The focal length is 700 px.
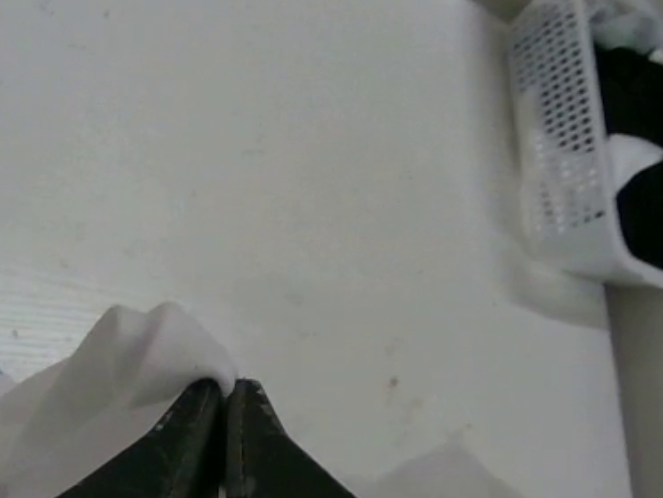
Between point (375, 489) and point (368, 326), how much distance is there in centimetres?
12.5

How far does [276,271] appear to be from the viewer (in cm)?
49.8

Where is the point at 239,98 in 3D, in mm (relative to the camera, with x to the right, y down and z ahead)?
(-69, -109, 517)

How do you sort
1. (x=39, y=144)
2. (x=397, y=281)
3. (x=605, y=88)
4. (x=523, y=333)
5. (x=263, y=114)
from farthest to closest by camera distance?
(x=605, y=88)
(x=523, y=333)
(x=397, y=281)
(x=263, y=114)
(x=39, y=144)

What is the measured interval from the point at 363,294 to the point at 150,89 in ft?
0.733

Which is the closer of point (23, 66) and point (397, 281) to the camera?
point (23, 66)

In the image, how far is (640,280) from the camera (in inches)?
29.92

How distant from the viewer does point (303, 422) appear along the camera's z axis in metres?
0.479

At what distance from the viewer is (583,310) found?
796mm

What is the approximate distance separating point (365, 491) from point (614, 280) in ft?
1.414

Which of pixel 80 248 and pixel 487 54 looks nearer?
pixel 80 248

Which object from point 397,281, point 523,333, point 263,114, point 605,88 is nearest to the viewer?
point 263,114

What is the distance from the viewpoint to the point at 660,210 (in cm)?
79.2

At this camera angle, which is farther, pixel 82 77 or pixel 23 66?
pixel 82 77

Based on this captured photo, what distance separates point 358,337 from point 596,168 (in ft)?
0.979

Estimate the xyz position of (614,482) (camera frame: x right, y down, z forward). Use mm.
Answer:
(299, 249, 751)

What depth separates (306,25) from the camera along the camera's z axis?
1.941ft

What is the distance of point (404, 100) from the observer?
2.168 ft

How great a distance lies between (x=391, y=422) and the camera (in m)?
0.540

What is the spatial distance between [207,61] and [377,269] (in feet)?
0.686

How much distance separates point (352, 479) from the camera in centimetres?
49.6

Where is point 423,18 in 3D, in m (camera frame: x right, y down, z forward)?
(0.088, -0.224, 0.721)

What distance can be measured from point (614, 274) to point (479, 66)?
10.23 inches
